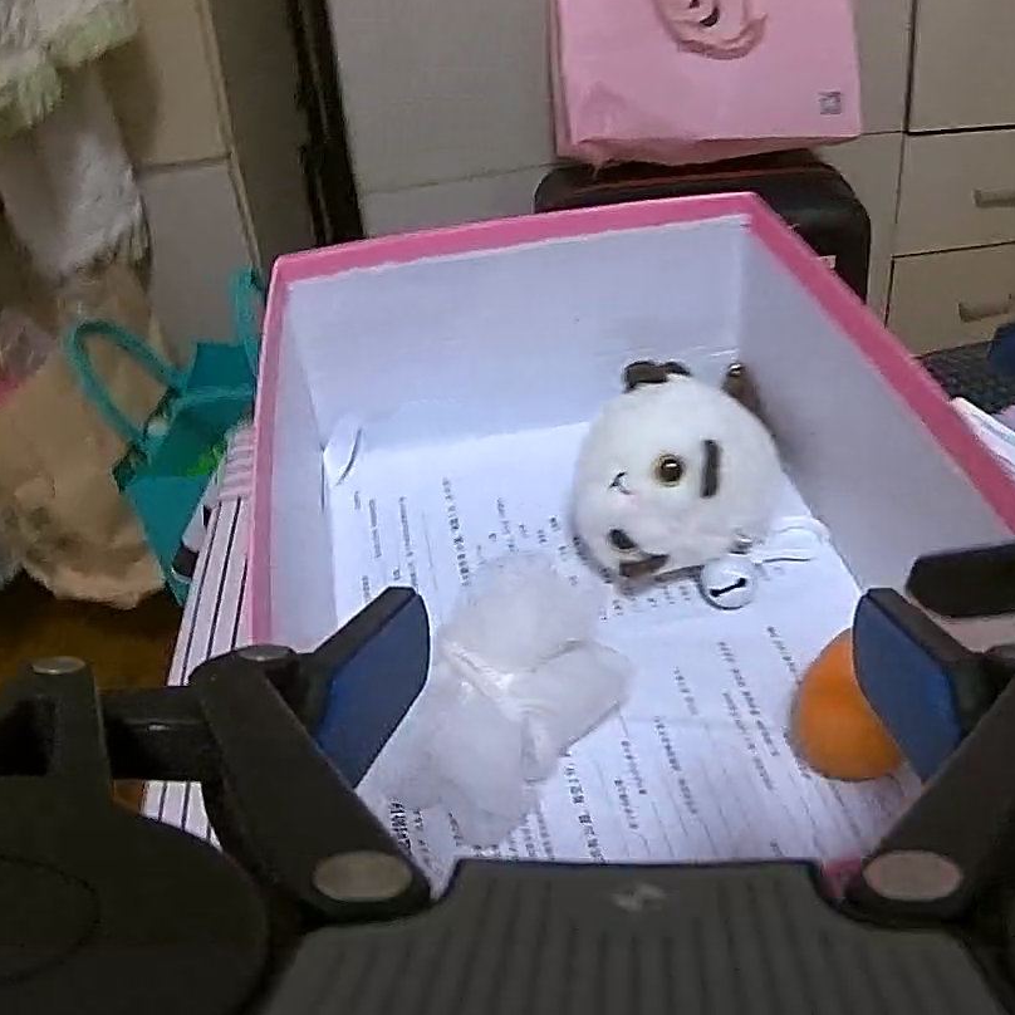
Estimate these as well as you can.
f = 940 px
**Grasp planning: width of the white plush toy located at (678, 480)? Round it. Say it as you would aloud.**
eight centimetres

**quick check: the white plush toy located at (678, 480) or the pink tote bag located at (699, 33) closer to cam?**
the white plush toy

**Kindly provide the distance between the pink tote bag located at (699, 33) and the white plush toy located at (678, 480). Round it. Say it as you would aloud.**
seventy-two centimetres

